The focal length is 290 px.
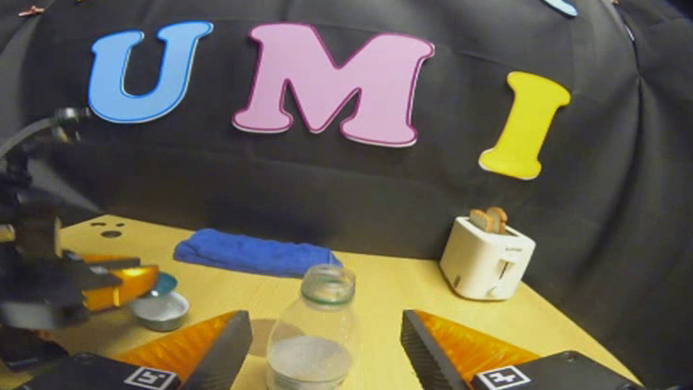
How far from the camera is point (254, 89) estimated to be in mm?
545

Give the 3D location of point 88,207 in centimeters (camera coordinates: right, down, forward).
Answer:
(-68.9, 1.4, 52.5)

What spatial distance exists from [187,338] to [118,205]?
2.395ft

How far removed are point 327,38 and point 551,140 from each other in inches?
23.95

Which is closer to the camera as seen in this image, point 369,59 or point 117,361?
point 117,361

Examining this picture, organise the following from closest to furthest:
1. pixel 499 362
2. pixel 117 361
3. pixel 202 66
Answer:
pixel 117 361, pixel 499 362, pixel 202 66

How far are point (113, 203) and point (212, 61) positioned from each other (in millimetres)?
488

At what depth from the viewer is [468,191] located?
0.649m

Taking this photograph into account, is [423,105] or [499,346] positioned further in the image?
[423,105]

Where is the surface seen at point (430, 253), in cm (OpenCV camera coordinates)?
(22.0, 16.8, 71.4)

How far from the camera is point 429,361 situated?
0.092m

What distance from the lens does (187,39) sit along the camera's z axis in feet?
1.583

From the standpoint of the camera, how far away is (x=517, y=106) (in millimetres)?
557

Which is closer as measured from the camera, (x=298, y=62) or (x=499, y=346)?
(x=499, y=346)

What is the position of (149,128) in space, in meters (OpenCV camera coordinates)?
(-0.469, -0.198, 0.555)

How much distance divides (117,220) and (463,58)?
1014 mm

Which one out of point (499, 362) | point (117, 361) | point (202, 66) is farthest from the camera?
point (202, 66)

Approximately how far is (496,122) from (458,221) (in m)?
0.288

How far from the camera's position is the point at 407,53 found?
52.6cm

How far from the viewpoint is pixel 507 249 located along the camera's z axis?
51.2 centimetres

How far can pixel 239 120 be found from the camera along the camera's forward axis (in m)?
0.571

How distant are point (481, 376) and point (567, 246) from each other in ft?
3.120

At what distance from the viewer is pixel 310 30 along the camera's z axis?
0.501m
